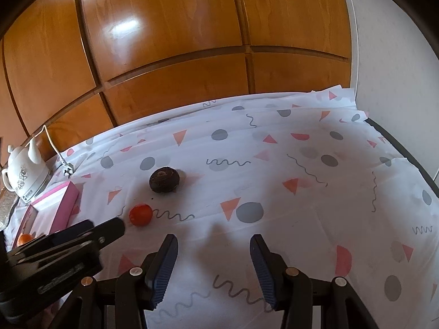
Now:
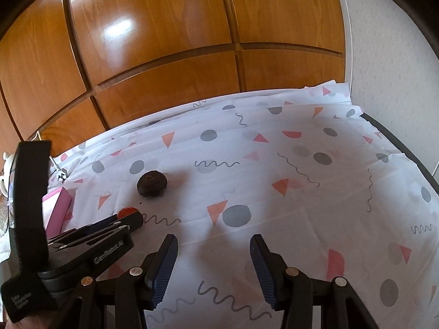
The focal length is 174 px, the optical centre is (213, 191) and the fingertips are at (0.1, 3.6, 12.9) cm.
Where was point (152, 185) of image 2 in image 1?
[165, 181]
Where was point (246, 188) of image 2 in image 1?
[258, 186]
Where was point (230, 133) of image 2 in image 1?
[241, 133]
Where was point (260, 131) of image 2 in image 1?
[269, 132]
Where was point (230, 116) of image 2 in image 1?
[240, 117]
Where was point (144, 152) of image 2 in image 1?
[154, 149]
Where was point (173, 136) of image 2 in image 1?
[184, 134]
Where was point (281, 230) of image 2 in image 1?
[293, 227]
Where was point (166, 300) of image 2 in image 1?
[180, 294]
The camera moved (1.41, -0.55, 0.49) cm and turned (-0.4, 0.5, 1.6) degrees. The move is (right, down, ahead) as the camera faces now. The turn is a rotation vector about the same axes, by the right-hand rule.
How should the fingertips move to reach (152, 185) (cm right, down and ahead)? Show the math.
Match in image 1: (165, 181)
Lens distortion: too large to triangulate
Depth by eye ≈ 21.9 cm
Right of the camera ≈ -8.1 cm
Down from the camera ≈ -0.7 cm
From the fingertips = (right, down, depth) − fingertips = (-8.1, -0.7, 21.9) − (0.1, 3.6, 12.9) = (-8.2, -4.3, 9.0) cm
Would the fingertips close on that exact spot? no
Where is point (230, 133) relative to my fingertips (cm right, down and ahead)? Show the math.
Match in image 1: (241, 133)
Lens distortion: small
Without the rotation = (241, 133) rotated by (0.4, -0.5, -1.6) degrees = (238, 131)
Parallax in x = 238 − 230 = 8 px, too small to triangulate
Depth by eye ≈ 29.5 cm
Right of the camera ≈ 3.0 cm
Down from the camera ≈ -10.3 cm
From the fingertips = (right, down, depth) − fingertips = (3.0, -10.3, 29.5) − (0.1, 3.6, 12.9) = (2.9, -13.9, 16.6) cm
Would the fingertips close on that exact spot? no
